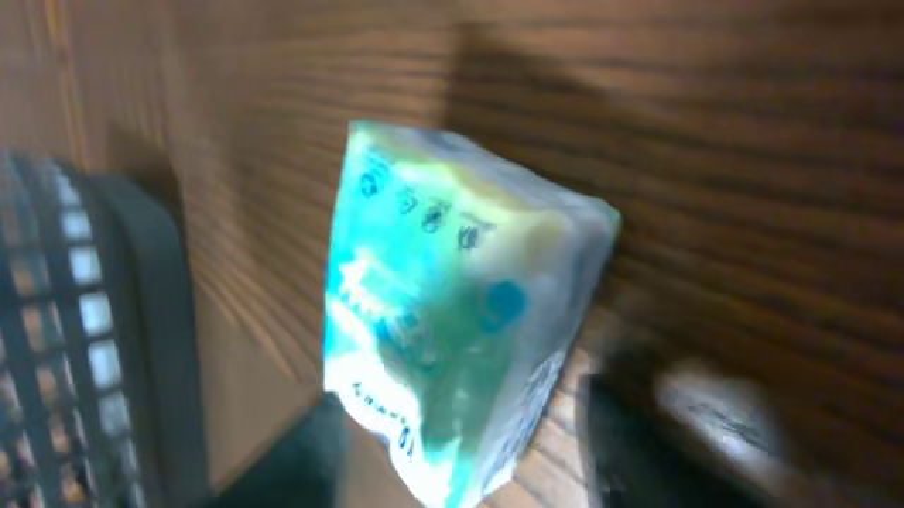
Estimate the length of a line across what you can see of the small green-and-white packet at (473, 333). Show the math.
Actual span ≈ 5.4 cm
Edges: (327, 273), (561, 370)
Apparent span = √((561 - 327)² + (370 - 273)²) = 253 px
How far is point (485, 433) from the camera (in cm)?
8.9
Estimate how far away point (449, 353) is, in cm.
8.1
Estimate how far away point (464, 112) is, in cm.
11.2
